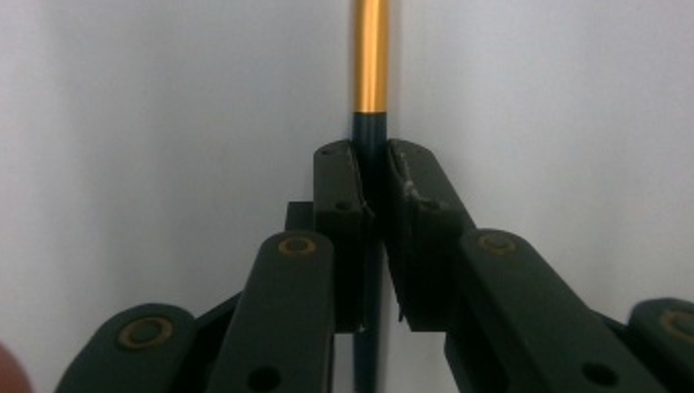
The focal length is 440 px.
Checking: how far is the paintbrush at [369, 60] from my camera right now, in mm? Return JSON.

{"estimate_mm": 99}

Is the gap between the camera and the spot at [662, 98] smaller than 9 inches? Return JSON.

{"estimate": true}

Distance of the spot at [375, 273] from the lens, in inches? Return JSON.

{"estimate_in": 4.0}

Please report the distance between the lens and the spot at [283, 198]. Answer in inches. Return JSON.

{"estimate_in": 4.3}

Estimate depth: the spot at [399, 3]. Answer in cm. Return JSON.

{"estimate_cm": 9.7}

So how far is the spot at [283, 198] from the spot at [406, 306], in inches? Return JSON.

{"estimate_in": 1.8}

